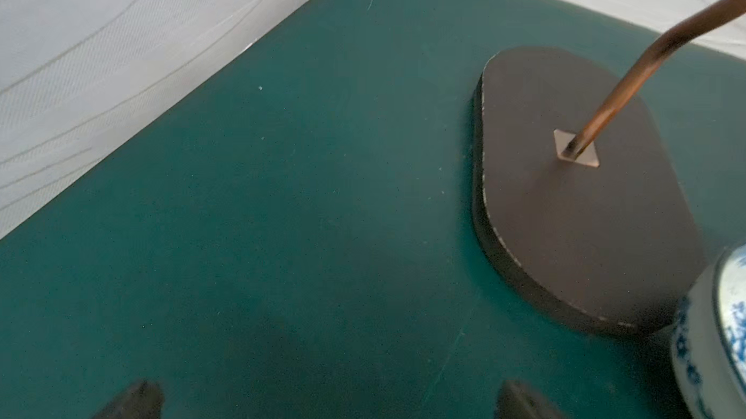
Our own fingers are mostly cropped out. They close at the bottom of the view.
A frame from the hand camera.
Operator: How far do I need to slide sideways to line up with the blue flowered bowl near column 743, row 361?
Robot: 13.7 centimeters to the right
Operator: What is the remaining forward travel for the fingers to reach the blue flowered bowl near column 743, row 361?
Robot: 2.1 centimeters
